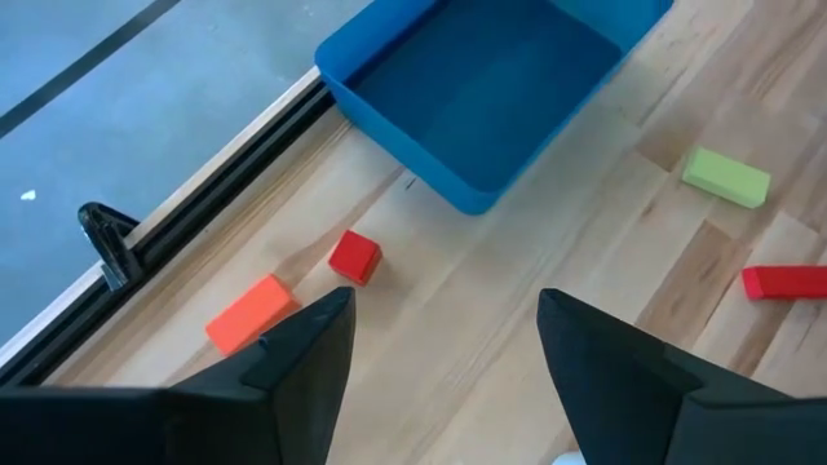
Suppose the small red cube at pixel (357, 253) and the yellow-green block at pixel (719, 175) trade spots. Would the small red cube at pixel (357, 253) then be the one farther left in the image?
[a] yes
[b] no
b
If the image were rotated 180 degrees, which side of the small red cube at pixel (357, 253) would the yellow-green block at pixel (719, 175) be on, right or left?
[a] left
[b] right
a
If this image loads line by line from the bottom up, which of the yellow-green block at pixel (719, 175) or the small red cube at pixel (357, 253) appears on screen first?
[a] the small red cube
[b] the yellow-green block
a
If a scanner read this picture from top to bottom, which of the orange block at pixel (268, 304) or the yellow-green block at pixel (719, 175) would get scanned first?
[a] the orange block
[b] the yellow-green block
b
